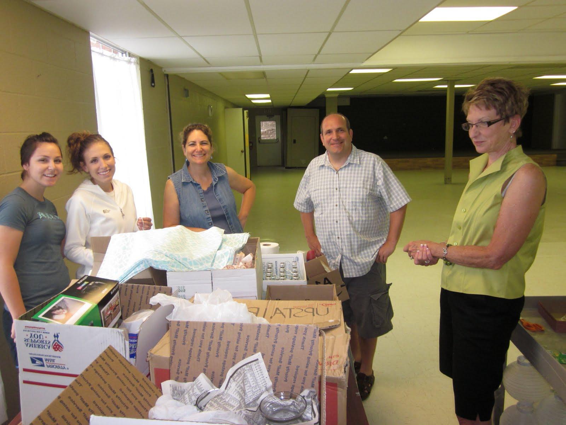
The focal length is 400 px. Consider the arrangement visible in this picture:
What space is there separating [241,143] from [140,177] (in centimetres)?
641

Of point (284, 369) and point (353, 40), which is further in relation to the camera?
point (353, 40)

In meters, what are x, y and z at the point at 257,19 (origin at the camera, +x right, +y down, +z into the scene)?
(-0.21, -1.56, 3.23)

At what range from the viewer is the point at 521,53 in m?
5.87

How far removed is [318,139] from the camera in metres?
15.5

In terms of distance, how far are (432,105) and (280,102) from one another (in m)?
7.69

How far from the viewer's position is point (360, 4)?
2943 mm

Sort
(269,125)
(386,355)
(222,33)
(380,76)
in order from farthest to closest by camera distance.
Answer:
1. (269,125)
2. (380,76)
3. (222,33)
4. (386,355)

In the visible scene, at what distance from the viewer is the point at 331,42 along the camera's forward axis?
14.0 feet

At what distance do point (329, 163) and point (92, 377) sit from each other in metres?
1.68

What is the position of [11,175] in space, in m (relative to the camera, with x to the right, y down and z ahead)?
(-1.50, -0.21, 2.21)

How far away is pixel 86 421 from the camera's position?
77cm

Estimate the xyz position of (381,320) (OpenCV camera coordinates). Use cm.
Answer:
(53, 58, 216)

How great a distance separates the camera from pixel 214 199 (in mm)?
2258

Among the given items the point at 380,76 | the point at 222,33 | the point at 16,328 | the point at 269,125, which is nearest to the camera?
the point at 16,328

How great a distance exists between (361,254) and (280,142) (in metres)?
15.2

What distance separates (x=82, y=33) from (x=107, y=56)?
593 mm

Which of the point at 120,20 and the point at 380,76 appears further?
the point at 380,76

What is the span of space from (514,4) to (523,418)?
382cm

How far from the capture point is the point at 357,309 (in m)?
2.20

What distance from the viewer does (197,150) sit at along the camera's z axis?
7.38 feet

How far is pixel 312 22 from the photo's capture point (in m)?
3.37

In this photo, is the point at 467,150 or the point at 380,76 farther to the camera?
the point at 467,150
